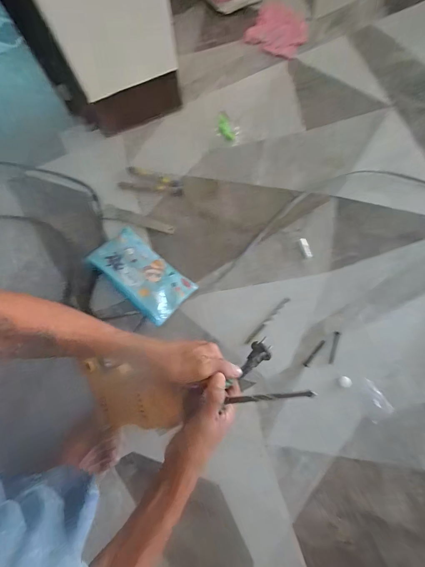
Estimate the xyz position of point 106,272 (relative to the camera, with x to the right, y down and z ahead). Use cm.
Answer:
(-19.0, -2.1, 49.0)

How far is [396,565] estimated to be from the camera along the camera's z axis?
42.0 cm

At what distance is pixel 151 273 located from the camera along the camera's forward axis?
0.496 meters

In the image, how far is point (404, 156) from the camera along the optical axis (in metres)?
0.571

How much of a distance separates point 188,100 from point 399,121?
46.7 cm

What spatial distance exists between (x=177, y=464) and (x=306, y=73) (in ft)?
2.628

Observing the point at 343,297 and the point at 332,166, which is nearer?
the point at 343,297

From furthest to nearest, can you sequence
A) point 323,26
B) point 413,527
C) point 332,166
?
point 323,26 → point 332,166 → point 413,527

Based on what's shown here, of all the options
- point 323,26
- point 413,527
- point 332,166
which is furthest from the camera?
point 323,26

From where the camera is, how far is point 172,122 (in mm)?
592

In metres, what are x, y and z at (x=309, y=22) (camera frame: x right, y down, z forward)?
(0.231, -0.619, 0.647)

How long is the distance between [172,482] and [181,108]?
67.1cm

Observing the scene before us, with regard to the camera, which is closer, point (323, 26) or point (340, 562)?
point (340, 562)

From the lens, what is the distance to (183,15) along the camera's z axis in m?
0.674

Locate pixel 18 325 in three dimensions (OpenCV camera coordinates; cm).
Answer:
(-20.6, 4.5, 29.0)

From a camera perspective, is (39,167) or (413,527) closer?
(413,527)

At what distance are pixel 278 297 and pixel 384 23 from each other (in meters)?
0.728

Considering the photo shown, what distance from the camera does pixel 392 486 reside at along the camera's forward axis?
0.452 m

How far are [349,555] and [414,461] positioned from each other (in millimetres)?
183

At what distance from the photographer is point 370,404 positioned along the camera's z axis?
0.474m

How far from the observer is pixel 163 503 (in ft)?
1.007

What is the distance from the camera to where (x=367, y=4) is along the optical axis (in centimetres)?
66.6

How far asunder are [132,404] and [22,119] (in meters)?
0.694
